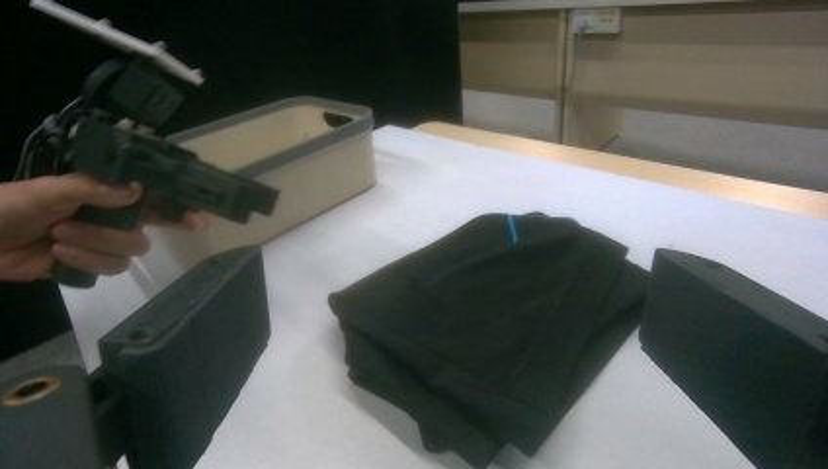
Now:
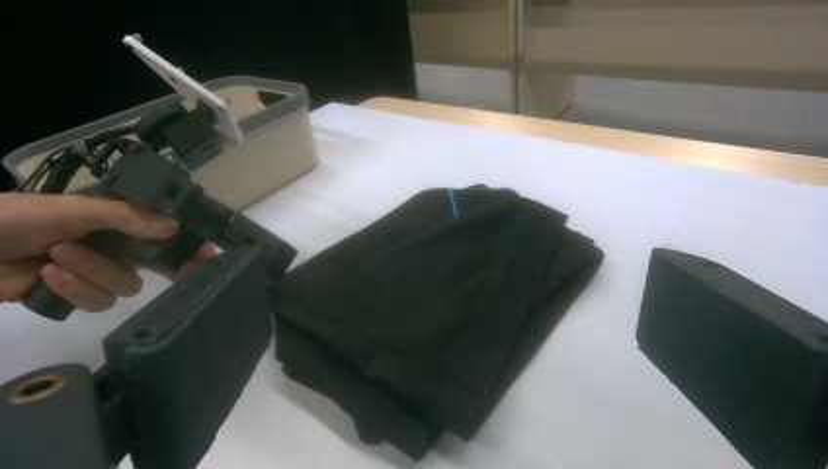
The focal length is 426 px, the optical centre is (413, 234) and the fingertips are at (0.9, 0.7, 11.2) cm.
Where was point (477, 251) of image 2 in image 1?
[538, 276]
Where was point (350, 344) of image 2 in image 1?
[417, 355]
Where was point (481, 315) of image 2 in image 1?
[543, 337]
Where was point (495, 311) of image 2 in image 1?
[556, 334]
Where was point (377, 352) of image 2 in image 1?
[444, 365]
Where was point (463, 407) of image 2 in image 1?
[527, 424]
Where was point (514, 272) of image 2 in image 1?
[575, 299]
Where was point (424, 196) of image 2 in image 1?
[484, 220]
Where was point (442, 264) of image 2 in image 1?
[503, 286]
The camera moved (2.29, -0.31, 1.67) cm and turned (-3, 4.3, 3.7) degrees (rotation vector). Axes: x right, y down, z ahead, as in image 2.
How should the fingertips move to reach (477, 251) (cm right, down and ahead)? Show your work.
Same point in image 1: (538, 276)
Lens distortion: small
Corrected for the turn = (538, 276) rotated by (3, -4.3, -3.7) degrees = (505, 246)
Parallax in x = 505 - 477 = 28 px
Pixels from centre = 505 - 413 = 92 px
Depth = (focal length * move right - pixels from centre * move ahead) / parallax = (426 * 2.29 - 92 * 1.67) / 28 = (975.54 - 153.64) / 28 = 821.9 / 28 = 29.4 cm
Right of the camera = (x - centre x) * depth / focal length = (477 - 413) * 29.4 / 426 = 4.4 cm
Down from the camera = (y - centre y) * depth / focal length = (251 - 234) * 29.4 / 426 = 1.2 cm
Offset = (right, down, depth) - fingertips = (4.4, 1.2, 29.4) - (0.9, 0.7, 11.2) = (3.5, 0.5, 18.2) cm
Would the fingertips close on that exact spot? no
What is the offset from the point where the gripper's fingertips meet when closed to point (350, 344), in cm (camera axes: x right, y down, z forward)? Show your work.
Same point in image 1: (417, 355)
Lens distortion: small
Corrected for the turn = (417, 355) rotated by (3, -4.3, -3.7) degrees = (392, 332)
Parallax in x = 392 - 350 = 42 px
Pixels from centre = 392 - 413 = -21 px
Depth = (focal length * move right - pixels from centre * move ahead) / parallax = (426 * 2.29 - (-21) * 1.67) / 42 = (975.54 - (-35.07)) / 42 = 1010.61 / 42 = 24.1 cm
Right of the camera = (x - centre x) * depth / focal length = (350 - 413) * 24.1 / 426 = -3.6 cm
Down from the camera = (y - centre y) * depth / focal length = (344 - 234) * 24.1 / 426 = 6.2 cm
Offset = (right, down, depth) - fingertips = (-3.6, 6.2, 24.1) - (0.9, 0.7, 11.2) = (-4.5, 5.5, 12.9) cm
Would the fingertips close on that exact spot? no
